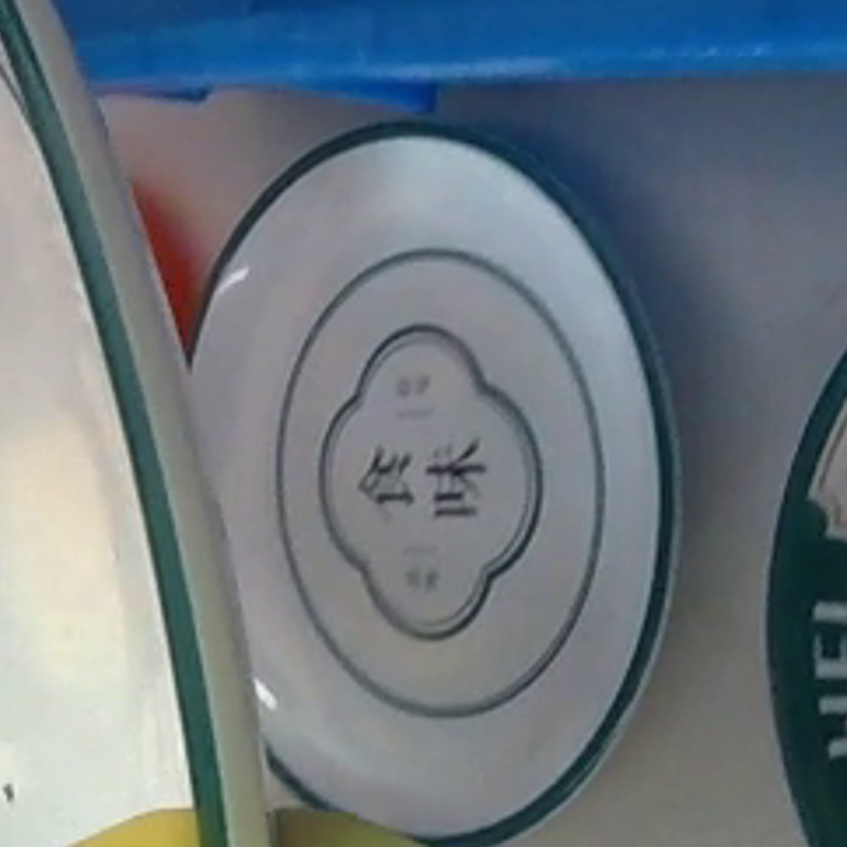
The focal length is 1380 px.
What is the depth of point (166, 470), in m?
0.07
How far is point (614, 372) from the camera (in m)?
0.29
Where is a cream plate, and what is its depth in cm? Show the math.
Pixel: (421, 358)
Edge pixels: (374, 135), (519, 831)
Size in the image = sqrt((519 - 374)^2 + (831 - 135)^2) = 711 px
Physical size: about 17.0 cm
Distance = focal length * physical size / size in the image = 1380 * 17.0 / 711 = 33.0 cm
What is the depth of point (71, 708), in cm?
14.9
